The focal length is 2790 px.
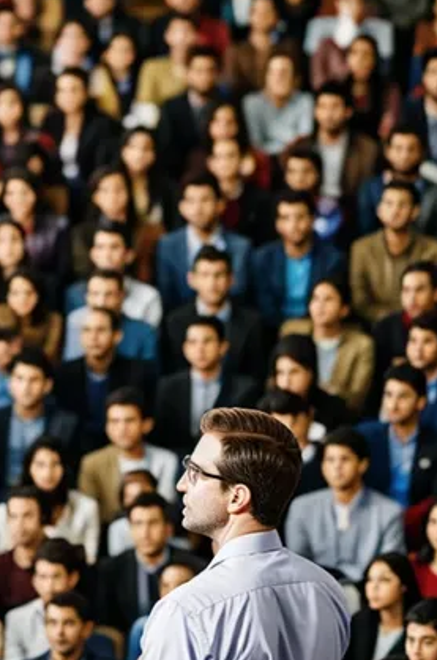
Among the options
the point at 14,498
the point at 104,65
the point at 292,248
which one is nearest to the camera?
the point at 14,498

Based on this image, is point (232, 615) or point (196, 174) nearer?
point (232, 615)

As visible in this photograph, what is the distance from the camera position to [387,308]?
10233 mm

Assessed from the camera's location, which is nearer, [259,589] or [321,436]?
[259,589]

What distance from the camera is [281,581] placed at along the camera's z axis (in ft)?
13.2

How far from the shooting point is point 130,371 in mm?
9436

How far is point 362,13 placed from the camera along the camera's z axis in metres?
12.9

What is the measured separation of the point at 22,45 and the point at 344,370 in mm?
3727

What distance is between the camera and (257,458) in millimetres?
3974

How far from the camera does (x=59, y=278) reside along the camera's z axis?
10.2 meters

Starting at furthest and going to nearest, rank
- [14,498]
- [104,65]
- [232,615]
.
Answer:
[104,65]
[14,498]
[232,615]

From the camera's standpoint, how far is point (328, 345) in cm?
954

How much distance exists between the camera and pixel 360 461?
846 centimetres

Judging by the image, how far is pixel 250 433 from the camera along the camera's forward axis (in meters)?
3.99

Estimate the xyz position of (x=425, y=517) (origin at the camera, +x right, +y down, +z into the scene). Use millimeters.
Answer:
(623, 563, 8391)

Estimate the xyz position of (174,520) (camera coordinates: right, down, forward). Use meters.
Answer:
(-0.13, 0.58, 8.49)

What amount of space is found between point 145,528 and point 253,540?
4089mm

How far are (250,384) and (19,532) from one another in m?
1.34

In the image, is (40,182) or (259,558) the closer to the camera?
(259,558)

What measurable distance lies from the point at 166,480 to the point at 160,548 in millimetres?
728

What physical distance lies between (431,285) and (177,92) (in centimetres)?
283

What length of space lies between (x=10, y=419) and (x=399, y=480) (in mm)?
1284

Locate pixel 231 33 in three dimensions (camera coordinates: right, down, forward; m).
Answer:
(0.06, -1.43, 13.56)
